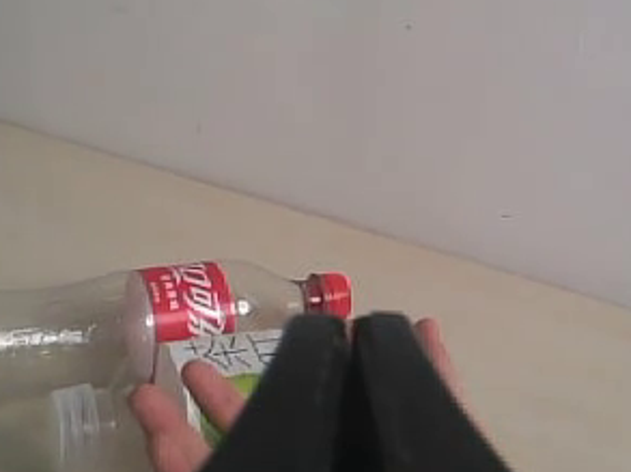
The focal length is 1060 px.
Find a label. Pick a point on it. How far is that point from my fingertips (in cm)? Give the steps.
Where the fingertips would meet: at (357, 395), depth ≈ 12.0 cm
Label: at (190, 294), depth ≈ 57.6 cm
Forward = object depth - fingertip depth = 57.6 - 12.0 = 45.6 cm
Right of the fingertips ≈ -8.5 cm
Down from the fingertips ≈ 7.3 cm
Straight-line distance = √(forward² + right² + down²) = √(45.6² + (-8.5)² + 7.3²) = 47.0 cm
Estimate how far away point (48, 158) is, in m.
0.83
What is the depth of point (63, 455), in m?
0.50
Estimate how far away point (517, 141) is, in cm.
73.4
